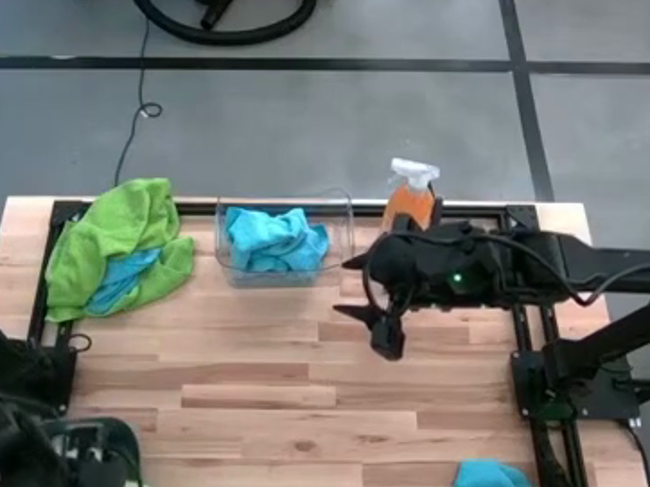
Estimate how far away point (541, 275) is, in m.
0.59
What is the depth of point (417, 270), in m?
0.66
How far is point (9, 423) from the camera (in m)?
0.64
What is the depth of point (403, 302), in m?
0.69
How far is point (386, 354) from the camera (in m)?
0.68
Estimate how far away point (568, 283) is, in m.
0.59
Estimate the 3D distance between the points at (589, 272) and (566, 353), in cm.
34.0
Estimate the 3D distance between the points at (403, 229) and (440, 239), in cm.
12.4
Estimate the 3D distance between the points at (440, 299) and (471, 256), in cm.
10.5
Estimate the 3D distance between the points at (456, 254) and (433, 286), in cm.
8.7
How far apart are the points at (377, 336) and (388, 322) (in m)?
0.02
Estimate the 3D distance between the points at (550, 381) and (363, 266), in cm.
39.1
